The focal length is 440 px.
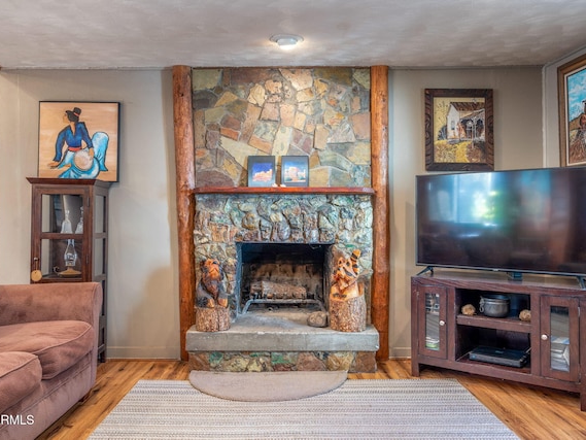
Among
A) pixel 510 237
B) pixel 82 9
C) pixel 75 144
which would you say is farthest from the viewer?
pixel 75 144

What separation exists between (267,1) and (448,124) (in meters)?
1.85

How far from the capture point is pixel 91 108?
347cm

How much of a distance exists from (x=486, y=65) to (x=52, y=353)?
3568mm

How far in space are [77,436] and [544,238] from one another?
2.95 meters

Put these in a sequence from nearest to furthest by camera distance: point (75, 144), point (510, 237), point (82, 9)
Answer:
point (82, 9) < point (510, 237) < point (75, 144)

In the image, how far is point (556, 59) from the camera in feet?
10.9

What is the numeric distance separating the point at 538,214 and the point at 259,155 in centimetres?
203

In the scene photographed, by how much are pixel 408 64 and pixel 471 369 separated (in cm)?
229

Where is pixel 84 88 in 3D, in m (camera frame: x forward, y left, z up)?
(3.50, 1.68, 1.07)

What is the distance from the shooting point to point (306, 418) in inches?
94.2

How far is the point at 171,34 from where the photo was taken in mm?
2788

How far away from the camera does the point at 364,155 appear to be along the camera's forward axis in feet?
11.4

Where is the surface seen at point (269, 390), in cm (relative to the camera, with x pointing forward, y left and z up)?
(278, 15, -109)

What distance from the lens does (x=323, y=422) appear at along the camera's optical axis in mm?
2347

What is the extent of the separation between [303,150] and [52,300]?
2.05 metres

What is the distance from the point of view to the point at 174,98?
3.40 metres

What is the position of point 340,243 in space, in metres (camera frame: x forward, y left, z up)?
(3.34, -0.36, -0.18)

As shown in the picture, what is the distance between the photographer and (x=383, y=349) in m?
3.48

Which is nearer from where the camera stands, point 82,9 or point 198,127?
point 82,9

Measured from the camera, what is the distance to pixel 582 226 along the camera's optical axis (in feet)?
8.77

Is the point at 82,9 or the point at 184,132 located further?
the point at 184,132

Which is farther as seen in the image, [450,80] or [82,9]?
[450,80]
